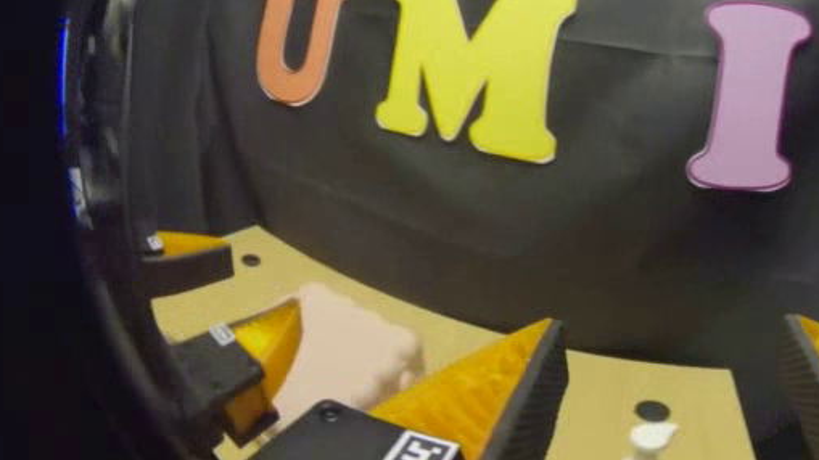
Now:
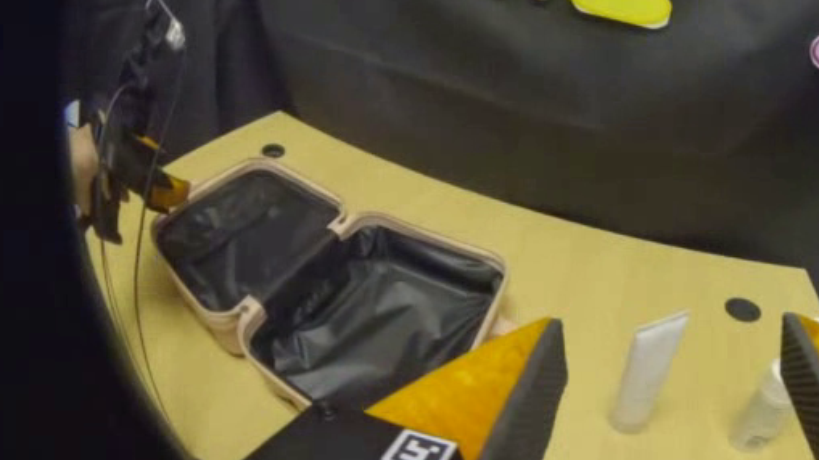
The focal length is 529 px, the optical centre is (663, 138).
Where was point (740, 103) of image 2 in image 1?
[640, 223]
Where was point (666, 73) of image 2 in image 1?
[562, 203]
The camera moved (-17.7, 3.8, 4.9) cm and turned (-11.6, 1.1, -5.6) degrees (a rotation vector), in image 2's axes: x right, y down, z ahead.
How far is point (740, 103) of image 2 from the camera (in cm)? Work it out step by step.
Same point in image 1: (640, 223)
Lens distortion: too large to triangulate
Depth by eye ≈ 79.5 cm
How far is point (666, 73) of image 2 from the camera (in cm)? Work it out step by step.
Same point in image 1: (562, 203)
Lens distortion: too large to triangulate
Depth by eye ≈ 77.8 cm
